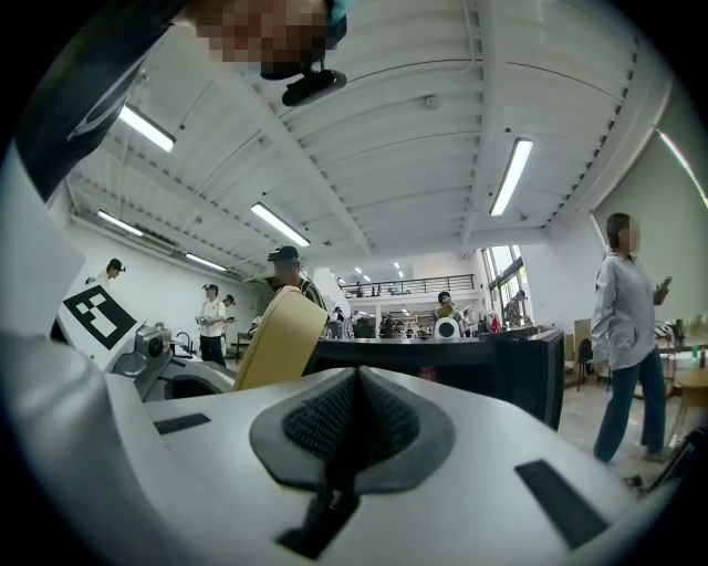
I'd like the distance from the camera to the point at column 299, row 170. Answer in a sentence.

Seen from the camera, the point at column 299, row 170 lies at a depth of 6.0 ft.

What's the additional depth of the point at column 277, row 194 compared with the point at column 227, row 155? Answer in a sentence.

The range offset of the point at column 277, row 194 beyond the point at column 227, row 155 is 2.5 ft.

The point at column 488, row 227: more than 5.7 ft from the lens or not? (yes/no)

yes

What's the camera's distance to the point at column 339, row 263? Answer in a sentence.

In this image, the depth of the point at column 339, row 263 is roughly 13.6 ft.

